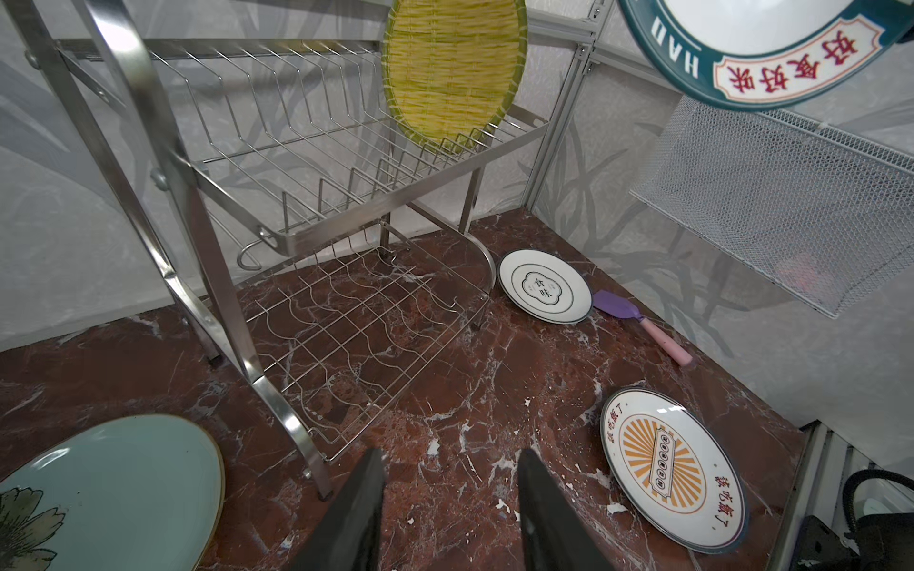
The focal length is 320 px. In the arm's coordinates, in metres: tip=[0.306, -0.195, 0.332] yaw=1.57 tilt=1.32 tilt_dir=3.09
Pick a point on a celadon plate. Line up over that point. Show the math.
Celadon plate: pixel (108, 493)
Where the gripper would land: below the picture
Gap right in the picture: about -0.282 m
Gap up in the picture: about 0.077 m
Picture right, in the arm's axes = (cos(yaw), sin(yaw)) = (cos(1.57), sin(1.57)) = (0.001, 1.000)
Picture up, in the arm's axes = (-sin(yaw), cos(yaw)) = (-1.000, 0.001)
Move = gap right * picture right + gap up * picture up = -0.282 * (0.001, 1.000) + 0.077 * (-1.000, 0.001) = (-0.077, -0.282) m
Goal = tip + move = (0.306, -0.195) + (-0.077, -0.282) = (0.229, -0.477) m
Length of the move = sqrt((-0.077)^2 + (-0.282)^2) = 0.292 m
Lined up to begin with (within 0.02 m)? 0.292 >= 0.02, so no
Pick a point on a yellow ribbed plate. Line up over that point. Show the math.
Yellow ribbed plate: pixel (453, 65)
Where the gripper would land: below the picture
Gap right in the picture: about -0.004 m
Gap up in the picture: about 0.373 m
Picture right, in the arm's axes = (cos(yaw), sin(yaw)) = (cos(1.57), sin(1.57)) = (0.001, 1.000)
Picture up, in the arm's axes = (-sin(yaw), cos(yaw)) = (-1.000, 0.001)
Move = gap right * picture right + gap up * picture up = -0.004 * (0.001, 1.000) + 0.373 * (-1.000, 0.001) = (-0.373, -0.004) m
Goal = tip + move = (0.306, -0.195) + (-0.373, -0.004) = (-0.067, -0.199) m
Length of the move = sqrt((-0.373)^2 + (-0.004)^2) = 0.373 m
Lined up to begin with (within 0.02 m)? 0.373 >= 0.02, so no
